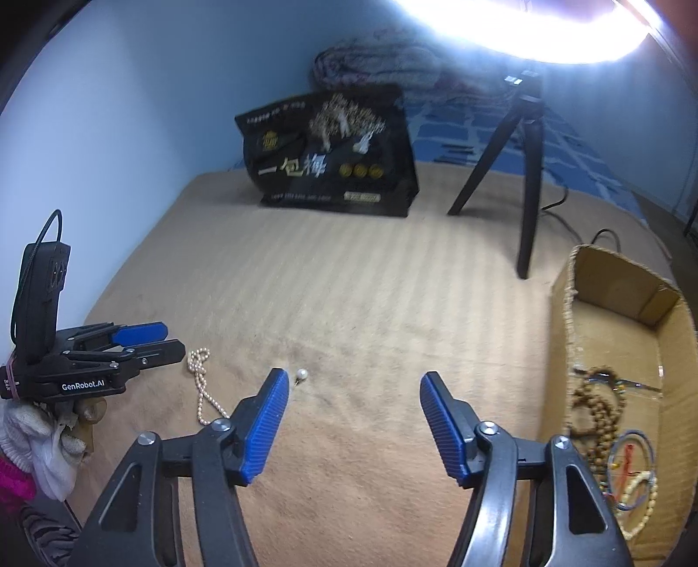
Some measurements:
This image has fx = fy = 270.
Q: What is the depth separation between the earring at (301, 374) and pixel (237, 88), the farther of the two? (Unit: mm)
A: 314
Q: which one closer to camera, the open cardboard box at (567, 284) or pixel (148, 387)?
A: open cardboard box at (567, 284)
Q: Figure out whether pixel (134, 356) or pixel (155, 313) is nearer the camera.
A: pixel (134, 356)
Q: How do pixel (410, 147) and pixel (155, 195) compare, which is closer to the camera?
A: pixel (410, 147)
